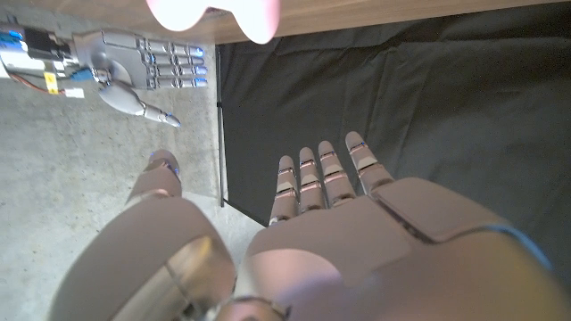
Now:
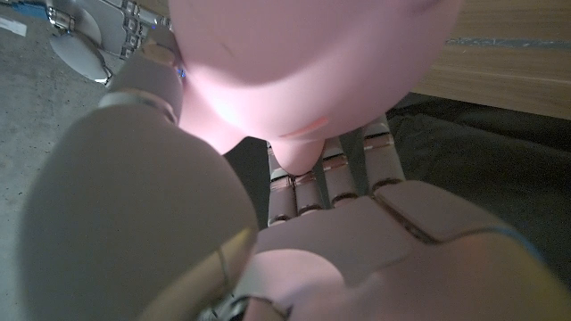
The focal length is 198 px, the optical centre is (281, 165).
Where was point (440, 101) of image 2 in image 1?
[420, 23]
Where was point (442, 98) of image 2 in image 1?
[422, 19]
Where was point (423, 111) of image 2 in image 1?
[405, 38]
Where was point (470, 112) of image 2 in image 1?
[452, 26]
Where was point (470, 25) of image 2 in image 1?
out of view
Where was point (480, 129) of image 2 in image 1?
[464, 41]
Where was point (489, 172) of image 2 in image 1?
[478, 82]
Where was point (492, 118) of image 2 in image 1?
[474, 25]
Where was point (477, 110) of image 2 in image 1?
[459, 21]
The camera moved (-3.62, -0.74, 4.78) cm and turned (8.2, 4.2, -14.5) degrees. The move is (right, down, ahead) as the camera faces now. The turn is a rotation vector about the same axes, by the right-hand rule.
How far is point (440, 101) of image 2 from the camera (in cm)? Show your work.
Same point in image 1: (420, 23)
Lens distortion: small, but non-square pixels can throw off triangulation
Estimated depth ≈ 51.0 cm
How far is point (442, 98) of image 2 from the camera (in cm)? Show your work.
Same point in image 1: (422, 19)
Lens distortion: small, but non-square pixels can throw off triangulation
Estimated depth ≈ 50.8 cm
